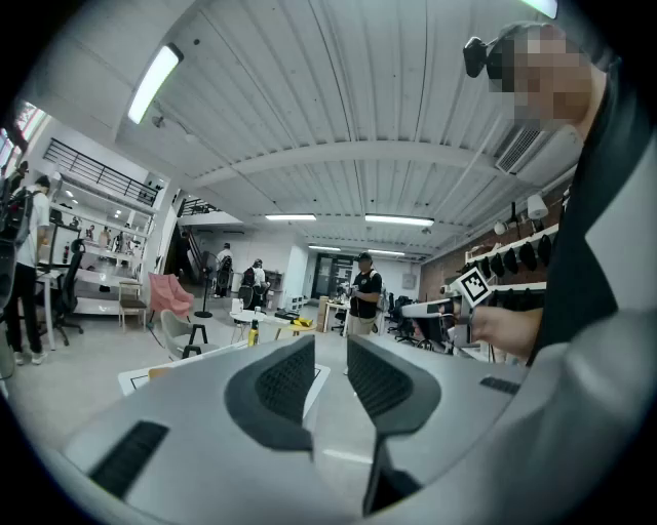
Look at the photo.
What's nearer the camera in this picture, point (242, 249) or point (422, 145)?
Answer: point (422, 145)
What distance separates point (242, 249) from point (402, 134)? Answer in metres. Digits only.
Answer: 5.14
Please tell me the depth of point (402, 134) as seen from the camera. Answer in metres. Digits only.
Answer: 1.30
